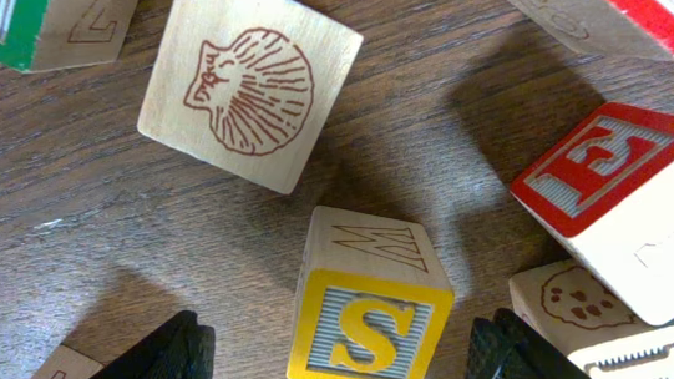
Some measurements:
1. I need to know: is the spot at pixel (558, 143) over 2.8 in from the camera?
Yes
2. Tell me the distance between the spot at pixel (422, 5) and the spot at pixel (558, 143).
1.9 in
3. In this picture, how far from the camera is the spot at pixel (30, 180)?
4.1 in
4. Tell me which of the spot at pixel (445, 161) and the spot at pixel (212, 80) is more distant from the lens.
The spot at pixel (445, 161)
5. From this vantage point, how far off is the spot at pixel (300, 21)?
2.4 in
